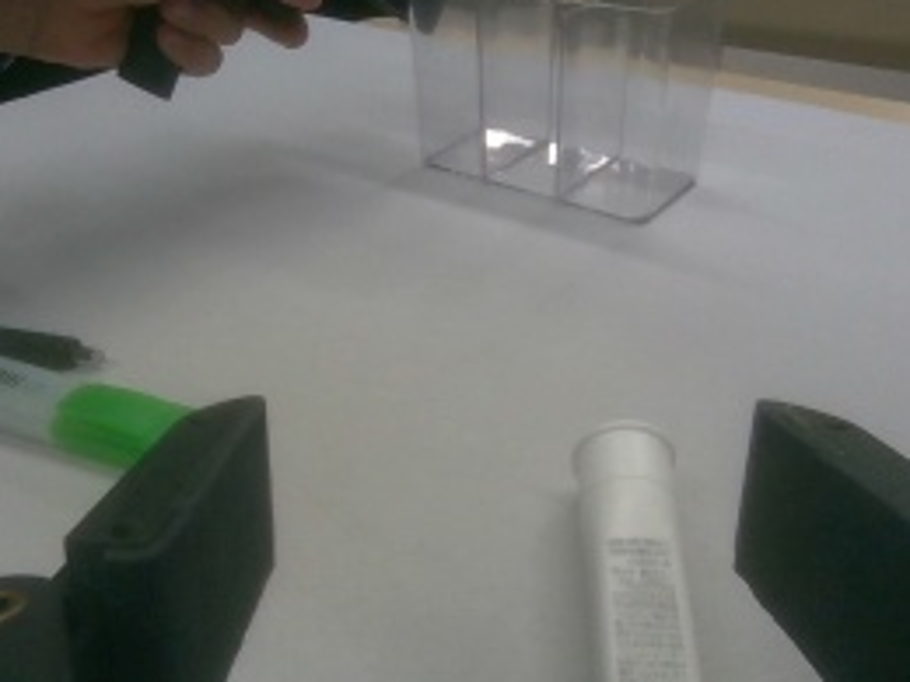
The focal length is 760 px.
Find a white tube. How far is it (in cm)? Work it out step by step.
Pixel: (642, 606)
Edge pixels: (596, 626), (690, 618)
Apparent span = √((690 - 596)² + (626 - 618)²) = 94 px
Physical span ≈ 1.9 cm
Depth = focal length × physical span / apparent span = 760 × 1.9 / 94 = 15.4 cm
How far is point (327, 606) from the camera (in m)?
0.189
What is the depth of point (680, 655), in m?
0.149
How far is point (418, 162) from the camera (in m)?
0.393
